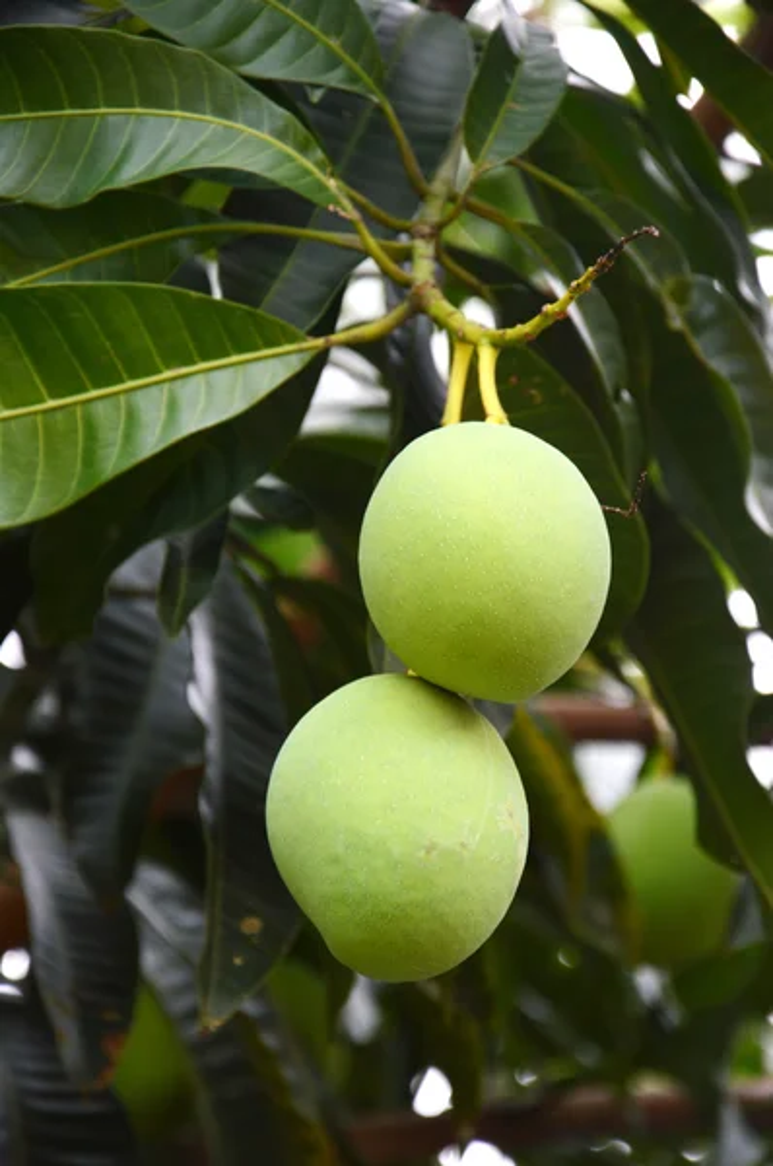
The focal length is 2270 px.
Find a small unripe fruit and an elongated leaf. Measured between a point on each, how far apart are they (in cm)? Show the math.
Small unripe fruit: pixel (399, 826), depth ≈ 62.6 cm
Elongated leaf: pixel (237, 797), depth ≈ 88.3 cm
Difference in the image plane ≈ 6.3 cm
Depth difference = 88.3 - 62.6 = 25.7 cm
Distance = √(difference in the image plane² + depth difference²) = √(6.3² + 25.7²) = 26.5 cm
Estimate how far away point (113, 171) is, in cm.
73.5
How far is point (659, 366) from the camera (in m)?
0.90
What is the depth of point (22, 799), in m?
1.12
